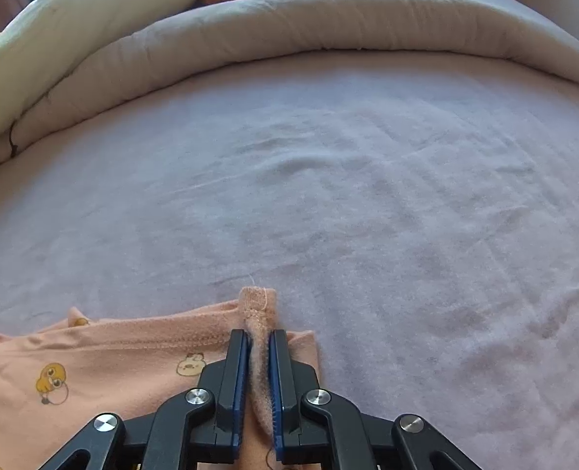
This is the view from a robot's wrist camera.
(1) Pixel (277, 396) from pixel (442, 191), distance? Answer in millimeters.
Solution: 154 millimeters
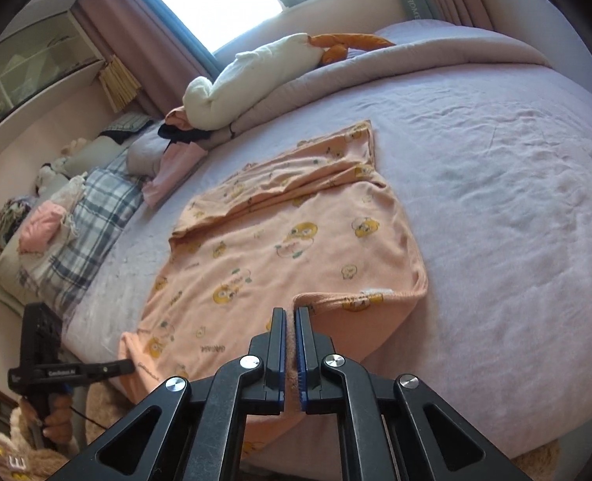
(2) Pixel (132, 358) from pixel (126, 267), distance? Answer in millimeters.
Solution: 364 millimeters
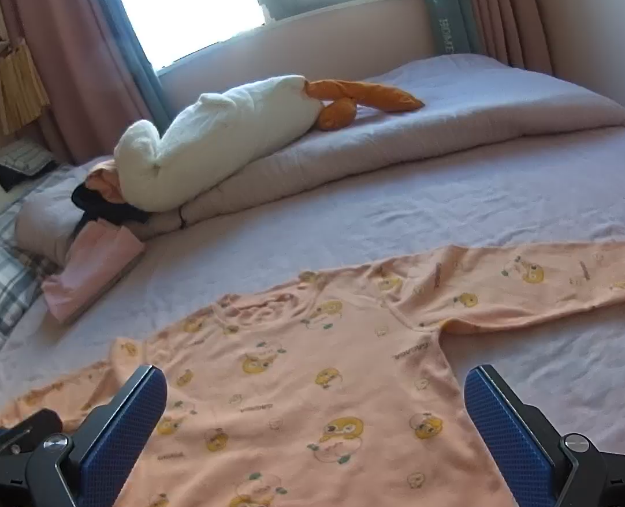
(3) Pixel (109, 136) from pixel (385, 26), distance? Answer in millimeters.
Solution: 1317 millimeters
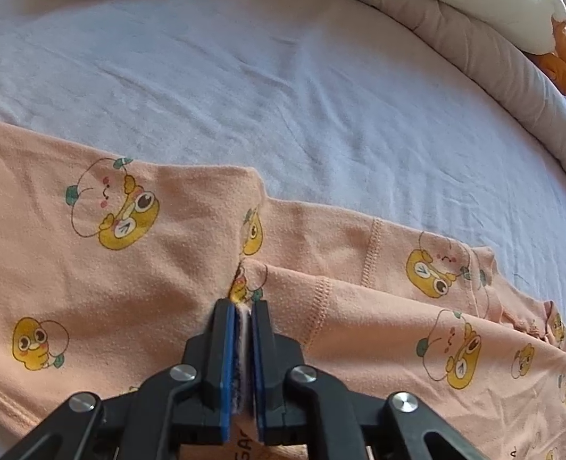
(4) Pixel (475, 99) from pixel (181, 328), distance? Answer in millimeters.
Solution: 411 millimeters
